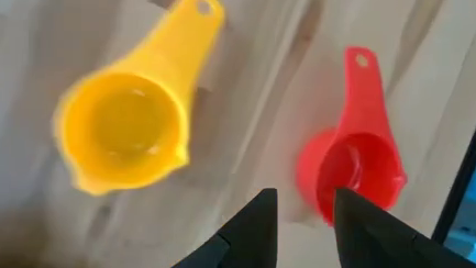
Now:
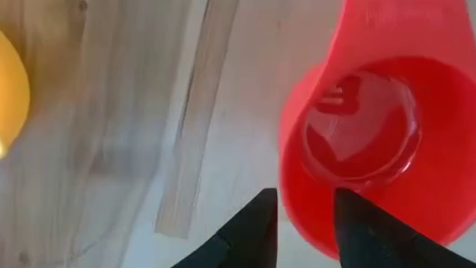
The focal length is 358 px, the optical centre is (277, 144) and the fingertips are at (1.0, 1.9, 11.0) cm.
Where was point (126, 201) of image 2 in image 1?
[203, 204]
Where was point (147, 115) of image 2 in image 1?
[225, 156]
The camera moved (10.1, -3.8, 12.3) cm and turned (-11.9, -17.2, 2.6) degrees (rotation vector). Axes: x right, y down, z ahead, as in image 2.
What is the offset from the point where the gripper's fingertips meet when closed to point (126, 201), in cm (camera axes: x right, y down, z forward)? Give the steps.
In image 1: (203, 204)
Lens distortion: small
With the camera's turn undone = (203, 204) rotated by (11.9, 17.2, -2.6) degrees = (313, 129)
Parallax in x = 313 - 126 = 187 px
Pixels from centre = 313 - 277 = 36 px
Depth = (focal length · move right - pixels from centre · move ahead) / parallax = (358 · 10.1 - 36 · 12.3) / 187 = (3615.8 - 442.8) / 187 = 3173 / 187 = 17.0 cm
Right of the camera = (x - centre x) · depth / focal length = (126 - 277) · 17.0 / 358 = -7.2 cm
Down from the camera = (y - centre y) · depth / focal length = (201 - 144) · 17.0 / 358 = 2.7 cm
Offset = (right, down, depth) - fingertips = (-7.2, 2.7, 17.0) - (1.0, 1.9, 11.0) = (-8.2, 0.8, 6.0) cm
Between the fingers? no
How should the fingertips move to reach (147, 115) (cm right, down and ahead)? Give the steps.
In image 1: (225, 156)
Lens distortion: small
With the camera's turn undone = (225, 156) rotated by (11.9, 17.2, -2.6) degrees = (333, 80)
Parallax in x = 333 - 147 = 186 px
Pixels from centre = 333 - 277 = 56 px
Depth = (focal length · move right - pixels from centre · move ahead) / parallax = (358 · 10.1 - 56 · 12.3) / 186 = (3615.8 - 688.8) / 186 = 2927 / 186 = 15.7 cm
Right of the camera = (x - centre x) · depth / focal length = (147 - 277) · 15.7 / 358 = -5.7 cm
Down from the camera = (y - centre y) · depth / focal length = (115 - 144) · 15.7 / 358 = -1.3 cm
Offset = (right, down, depth) - fingertips = (-5.7, -1.3, 15.7) - (1.0, 1.9, 11.0) = (-6.7, -3.2, 4.7) cm
Between the fingers? no
